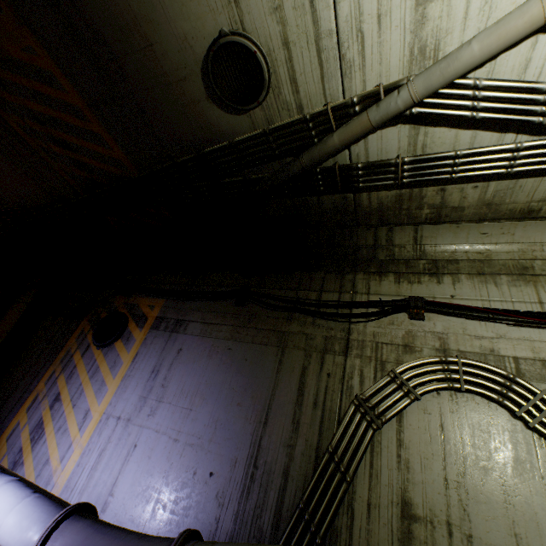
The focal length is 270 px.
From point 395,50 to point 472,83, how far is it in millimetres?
856

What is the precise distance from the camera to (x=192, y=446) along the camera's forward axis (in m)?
3.93

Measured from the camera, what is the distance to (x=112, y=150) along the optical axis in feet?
16.3

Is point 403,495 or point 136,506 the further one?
point 136,506

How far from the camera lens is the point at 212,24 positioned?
3090 millimetres

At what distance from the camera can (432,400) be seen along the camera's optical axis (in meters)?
3.39

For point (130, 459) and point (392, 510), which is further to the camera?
point (130, 459)

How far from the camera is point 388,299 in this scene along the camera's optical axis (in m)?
4.39

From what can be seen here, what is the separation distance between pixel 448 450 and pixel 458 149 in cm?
361

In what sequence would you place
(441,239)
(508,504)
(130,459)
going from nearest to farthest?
(508,504)
(130,459)
(441,239)

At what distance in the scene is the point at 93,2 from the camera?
3207 millimetres

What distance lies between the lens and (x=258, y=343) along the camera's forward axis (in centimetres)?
462

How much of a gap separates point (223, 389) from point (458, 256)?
4348 mm

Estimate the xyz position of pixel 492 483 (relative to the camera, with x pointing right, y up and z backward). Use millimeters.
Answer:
(2262, -2165, -2811)

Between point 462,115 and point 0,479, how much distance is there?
22.5 feet

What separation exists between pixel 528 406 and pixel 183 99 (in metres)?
5.73

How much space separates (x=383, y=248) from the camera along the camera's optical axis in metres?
4.94

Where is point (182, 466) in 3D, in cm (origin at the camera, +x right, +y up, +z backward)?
(-126, -269, -381)

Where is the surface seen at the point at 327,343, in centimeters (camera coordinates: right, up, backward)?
(84, -110, -425)

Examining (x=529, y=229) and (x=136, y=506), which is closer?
(x=136, y=506)

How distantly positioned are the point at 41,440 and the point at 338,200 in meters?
6.59

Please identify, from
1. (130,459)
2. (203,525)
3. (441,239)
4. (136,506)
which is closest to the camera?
(203,525)

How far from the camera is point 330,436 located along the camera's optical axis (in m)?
3.49
